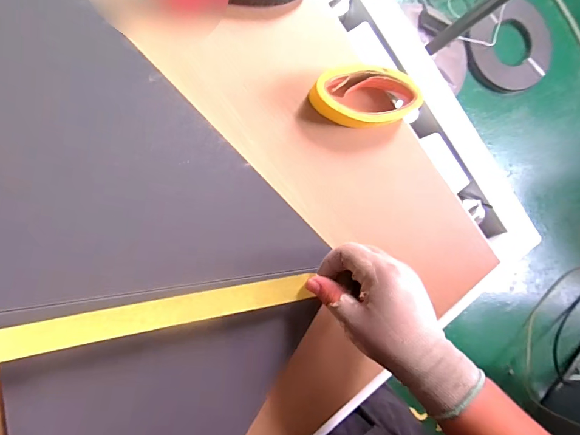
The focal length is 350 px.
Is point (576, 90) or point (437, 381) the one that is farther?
point (576, 90)

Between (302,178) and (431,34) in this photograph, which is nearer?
(302,178)

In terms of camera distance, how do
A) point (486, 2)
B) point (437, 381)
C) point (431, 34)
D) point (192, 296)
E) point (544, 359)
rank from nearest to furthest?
point (437, 381), point (192, 296), point (486, 2), point (431, 34), point (544, 359)

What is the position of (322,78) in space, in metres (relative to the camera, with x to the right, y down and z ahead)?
(0.033, -0.149, 0.381)

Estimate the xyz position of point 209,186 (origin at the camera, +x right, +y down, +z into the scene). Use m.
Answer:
(-0.085, -0.032, 0.365)

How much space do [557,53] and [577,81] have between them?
0.515 feet

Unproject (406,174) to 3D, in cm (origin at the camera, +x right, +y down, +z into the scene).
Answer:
(13.7, -5.1, 43.1)

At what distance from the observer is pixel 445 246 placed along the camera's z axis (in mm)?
453

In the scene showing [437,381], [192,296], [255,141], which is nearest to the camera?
[437,381]

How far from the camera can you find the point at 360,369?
413 millimetres

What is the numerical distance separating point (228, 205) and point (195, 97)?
12.0 cm

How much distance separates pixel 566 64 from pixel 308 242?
1.815 metres

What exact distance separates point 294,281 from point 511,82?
1.624 meters

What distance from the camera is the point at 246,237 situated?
369 millimetres

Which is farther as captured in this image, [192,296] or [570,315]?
[570,315]

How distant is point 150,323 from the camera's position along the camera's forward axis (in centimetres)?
32.1

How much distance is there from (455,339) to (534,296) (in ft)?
1.497

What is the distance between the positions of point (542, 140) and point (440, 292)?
1494mm

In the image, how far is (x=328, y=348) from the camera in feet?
1.293

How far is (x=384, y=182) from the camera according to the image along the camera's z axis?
0.429m

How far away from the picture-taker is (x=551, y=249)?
1.666 m

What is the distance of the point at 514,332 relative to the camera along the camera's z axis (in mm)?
1565

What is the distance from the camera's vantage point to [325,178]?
41.3 cm
